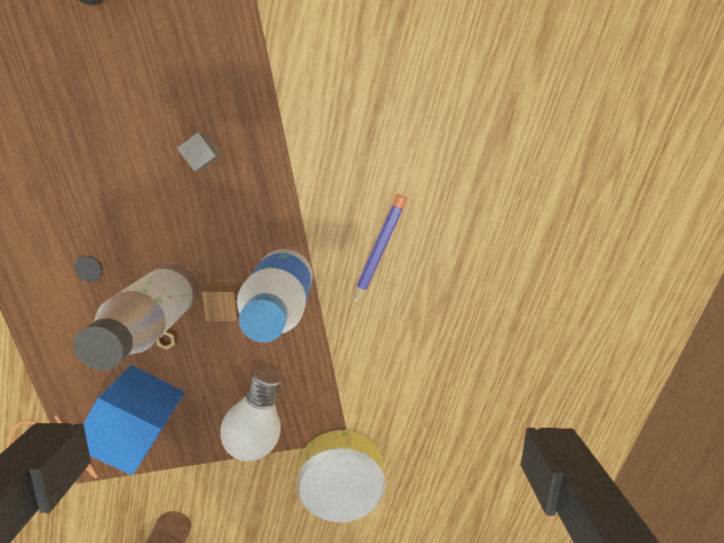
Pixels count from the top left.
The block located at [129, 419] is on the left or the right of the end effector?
Left
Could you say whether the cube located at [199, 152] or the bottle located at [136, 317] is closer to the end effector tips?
The bottle
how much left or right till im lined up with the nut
Left by 158 mm
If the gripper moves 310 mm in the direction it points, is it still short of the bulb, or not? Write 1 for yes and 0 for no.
0
